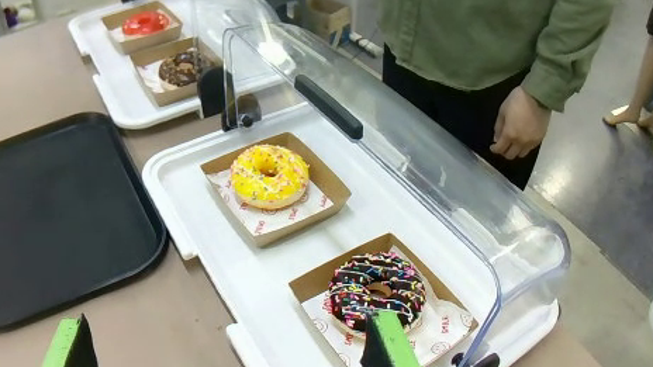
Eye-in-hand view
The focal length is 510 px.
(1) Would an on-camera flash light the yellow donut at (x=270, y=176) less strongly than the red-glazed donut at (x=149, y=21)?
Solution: no
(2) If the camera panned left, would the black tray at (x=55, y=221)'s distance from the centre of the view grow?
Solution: no
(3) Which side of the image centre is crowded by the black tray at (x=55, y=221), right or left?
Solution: left
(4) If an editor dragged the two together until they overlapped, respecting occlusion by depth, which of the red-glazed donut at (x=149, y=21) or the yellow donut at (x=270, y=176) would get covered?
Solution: the red-glazed donut
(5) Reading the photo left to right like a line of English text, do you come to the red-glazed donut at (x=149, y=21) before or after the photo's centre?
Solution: before
